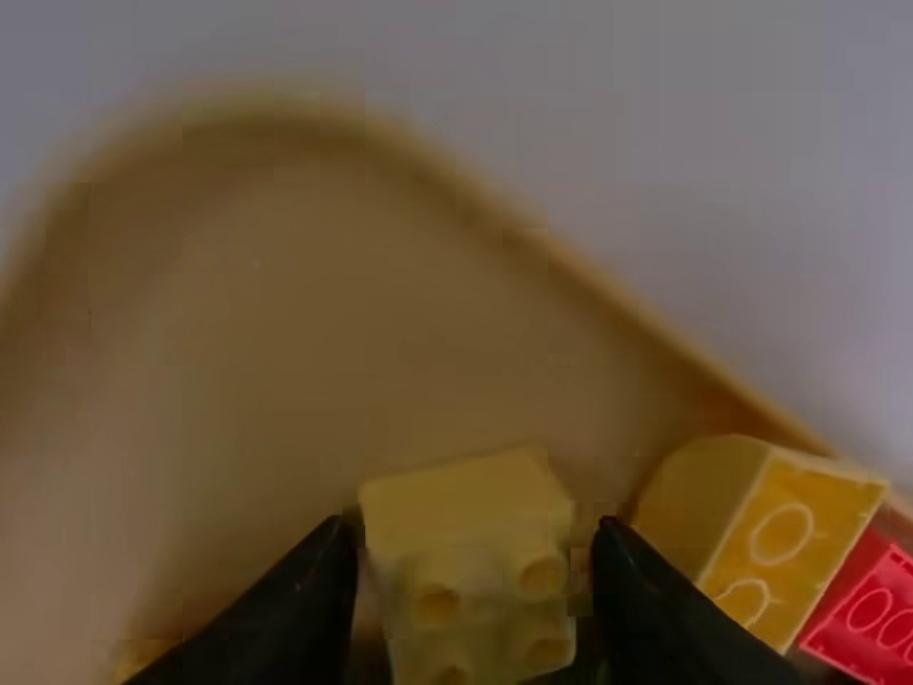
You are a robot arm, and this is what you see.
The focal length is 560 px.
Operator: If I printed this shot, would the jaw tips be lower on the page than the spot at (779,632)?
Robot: No.
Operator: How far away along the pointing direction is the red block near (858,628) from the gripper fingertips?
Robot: About 0.022 m along the axis.
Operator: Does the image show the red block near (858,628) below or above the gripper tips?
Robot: The red block near (858,628) appears below the gripper tips in the image.
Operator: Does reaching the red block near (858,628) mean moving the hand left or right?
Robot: Pretty sure it's right.
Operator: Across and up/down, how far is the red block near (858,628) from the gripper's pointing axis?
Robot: Go 0.096 m right and 0.049 m down.
